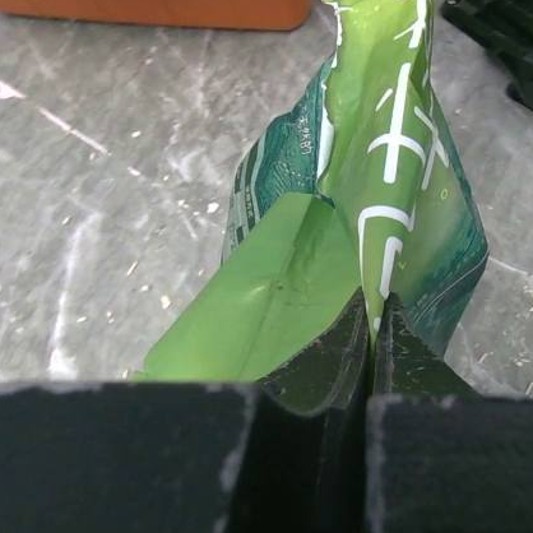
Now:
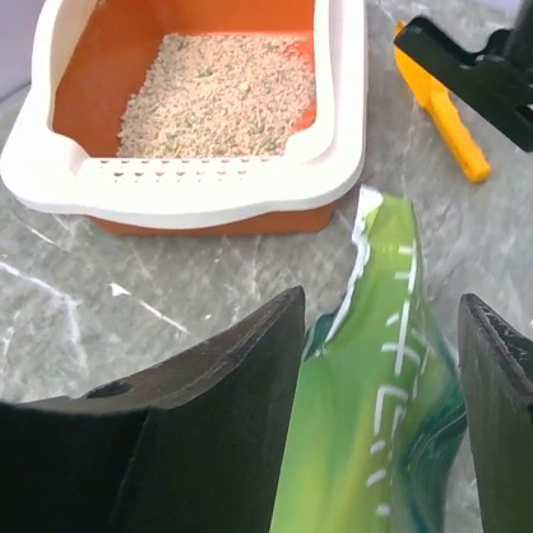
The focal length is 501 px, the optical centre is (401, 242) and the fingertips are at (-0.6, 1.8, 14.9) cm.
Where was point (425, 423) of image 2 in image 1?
[429, 278]
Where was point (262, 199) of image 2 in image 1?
out of view
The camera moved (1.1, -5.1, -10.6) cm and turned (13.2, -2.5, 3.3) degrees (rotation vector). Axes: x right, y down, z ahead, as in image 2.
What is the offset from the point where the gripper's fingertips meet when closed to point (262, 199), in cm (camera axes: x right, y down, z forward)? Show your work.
In image 1: out of view, so can't triangulate
Estimated depth ≈ 38.4 cm
Right of the camera = (x − centre x) × depth / focal length = (262 − 401) × 38.4 / 501 = -10.7 cm
Down from the camera = (y − centre y) × depth / focal length = (199 − 242) × 38.4 / 501 = -3.3 cm
From the fingertips = (right, down, depth) − fingertips = (-10.7, -3.3, 38.4) − (-0.6, 1.8, 14.9) = (-10.1, -5.1, 23.5) cm
Would the fingertips close on that exact spot? no
